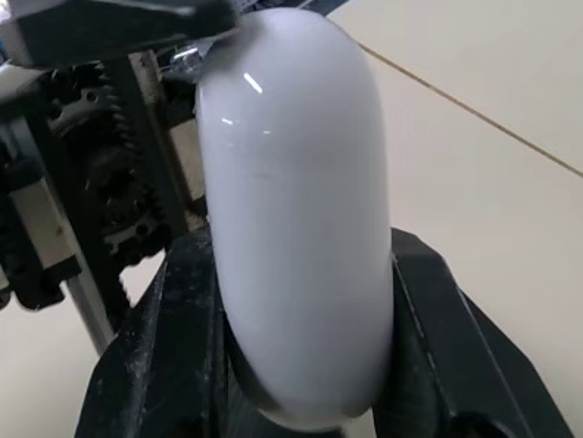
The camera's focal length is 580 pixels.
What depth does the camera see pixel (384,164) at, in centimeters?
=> 7.0 cm, roughly.
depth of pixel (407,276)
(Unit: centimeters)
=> Estimated at 7.5 cm.
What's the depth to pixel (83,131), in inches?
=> Approximately 5.1 in.
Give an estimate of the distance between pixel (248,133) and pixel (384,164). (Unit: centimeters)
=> Approximately 1.8 cm.
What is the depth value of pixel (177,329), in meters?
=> Estimated at 0.066 m.
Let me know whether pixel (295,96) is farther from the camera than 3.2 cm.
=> yes
